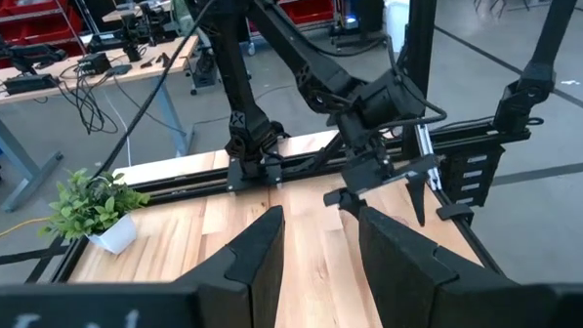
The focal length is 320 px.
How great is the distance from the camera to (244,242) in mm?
77

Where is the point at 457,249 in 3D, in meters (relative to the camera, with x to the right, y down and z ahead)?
(0.276, 0.142, 0.518)

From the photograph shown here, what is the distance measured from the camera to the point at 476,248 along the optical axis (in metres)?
0.514

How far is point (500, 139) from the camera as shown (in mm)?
707

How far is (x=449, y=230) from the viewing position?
55.1cm

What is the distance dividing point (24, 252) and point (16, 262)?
0.065 metres

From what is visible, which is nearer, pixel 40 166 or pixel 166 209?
pixel 166 209

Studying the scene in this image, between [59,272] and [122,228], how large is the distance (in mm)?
134

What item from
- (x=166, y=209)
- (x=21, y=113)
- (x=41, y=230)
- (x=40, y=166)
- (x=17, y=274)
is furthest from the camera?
(x=21, y=113)

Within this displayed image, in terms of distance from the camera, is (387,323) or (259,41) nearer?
(387,323)

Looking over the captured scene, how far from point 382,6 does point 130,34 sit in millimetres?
2885

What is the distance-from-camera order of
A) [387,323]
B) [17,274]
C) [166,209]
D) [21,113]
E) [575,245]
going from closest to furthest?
[387,323]
[166,209]
[575,245]
[17,274]
[21,113]

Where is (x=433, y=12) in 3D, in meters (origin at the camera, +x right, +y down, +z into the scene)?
(0.245, -0.263, 0.544)

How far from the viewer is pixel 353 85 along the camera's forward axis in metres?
0.491

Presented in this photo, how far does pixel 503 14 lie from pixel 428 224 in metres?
4.892

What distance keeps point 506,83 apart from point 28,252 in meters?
3.651

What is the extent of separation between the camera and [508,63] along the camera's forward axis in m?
2.922

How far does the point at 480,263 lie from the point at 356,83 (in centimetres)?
34.6

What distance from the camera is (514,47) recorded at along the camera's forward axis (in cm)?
322.2

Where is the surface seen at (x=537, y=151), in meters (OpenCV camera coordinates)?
(1.475, -0.073, 1.861)

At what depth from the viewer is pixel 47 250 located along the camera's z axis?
1830mm

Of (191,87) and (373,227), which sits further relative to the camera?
(191,87)

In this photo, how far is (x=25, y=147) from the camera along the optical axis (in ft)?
9.494
